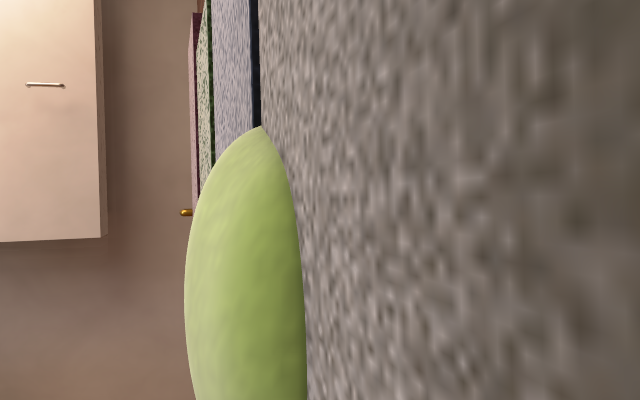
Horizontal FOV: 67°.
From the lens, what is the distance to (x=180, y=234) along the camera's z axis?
243.6cm

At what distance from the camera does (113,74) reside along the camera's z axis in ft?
7.70

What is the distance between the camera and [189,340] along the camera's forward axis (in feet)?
1.14

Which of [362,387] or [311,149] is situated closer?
[362,387]

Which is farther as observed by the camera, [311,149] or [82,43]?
[82,43]

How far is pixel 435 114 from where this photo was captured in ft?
0.41

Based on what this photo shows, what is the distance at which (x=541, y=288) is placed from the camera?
0.300ft

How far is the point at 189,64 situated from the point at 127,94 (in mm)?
954

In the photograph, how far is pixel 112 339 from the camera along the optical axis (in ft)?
7.68

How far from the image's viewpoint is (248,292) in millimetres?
270

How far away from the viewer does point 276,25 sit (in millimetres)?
306

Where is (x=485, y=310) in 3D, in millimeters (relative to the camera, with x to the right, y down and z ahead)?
(37, 25, 108)

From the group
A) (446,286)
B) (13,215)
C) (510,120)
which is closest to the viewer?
(510,120)

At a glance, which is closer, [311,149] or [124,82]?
[311,149]

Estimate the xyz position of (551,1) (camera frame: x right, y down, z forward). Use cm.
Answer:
(4.1, -3.5, 8.7)

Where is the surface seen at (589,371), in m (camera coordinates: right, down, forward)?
(0.045, 0.029, 0.081)

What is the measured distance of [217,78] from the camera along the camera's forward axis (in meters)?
0.68

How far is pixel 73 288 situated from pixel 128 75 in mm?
1052

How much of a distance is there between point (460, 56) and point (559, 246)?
0.05m

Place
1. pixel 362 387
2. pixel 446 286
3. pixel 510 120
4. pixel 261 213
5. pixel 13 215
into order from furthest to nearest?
pixel 13 215
pixel 261 213
pixel 362 387
pixel 446 286
pixel 510 120

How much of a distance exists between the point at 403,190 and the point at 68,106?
6.988 ft

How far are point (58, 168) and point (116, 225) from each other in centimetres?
47.3

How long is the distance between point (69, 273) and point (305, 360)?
7.740ft
